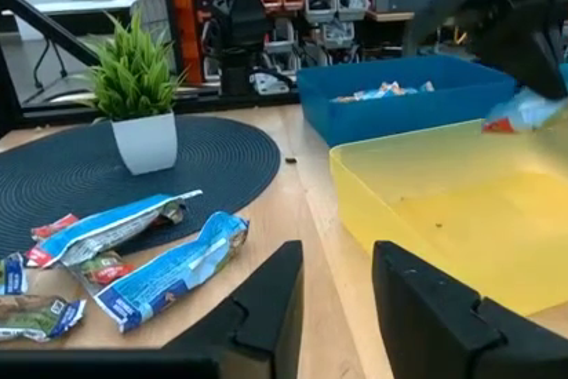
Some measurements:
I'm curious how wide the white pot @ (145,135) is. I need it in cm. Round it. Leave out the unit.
6

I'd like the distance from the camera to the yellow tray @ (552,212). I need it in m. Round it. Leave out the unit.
0.40

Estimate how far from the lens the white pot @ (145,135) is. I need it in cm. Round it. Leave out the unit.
48

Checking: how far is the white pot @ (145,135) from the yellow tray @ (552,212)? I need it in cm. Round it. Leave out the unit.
41

